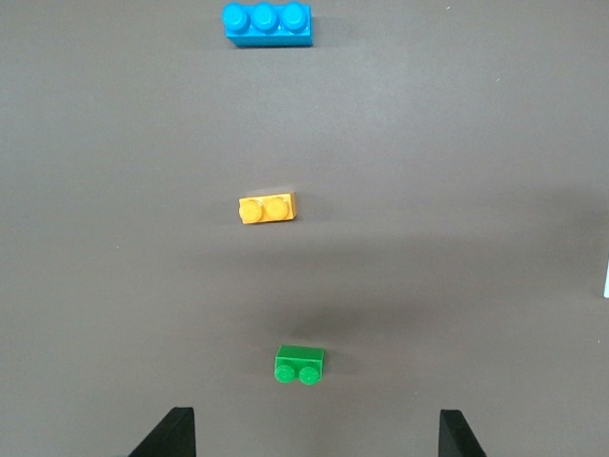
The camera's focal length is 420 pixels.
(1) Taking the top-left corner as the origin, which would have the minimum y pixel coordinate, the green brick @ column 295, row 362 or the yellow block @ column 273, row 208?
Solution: the yellow block
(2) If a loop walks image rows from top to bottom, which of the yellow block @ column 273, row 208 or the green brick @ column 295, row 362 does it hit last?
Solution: the green brick
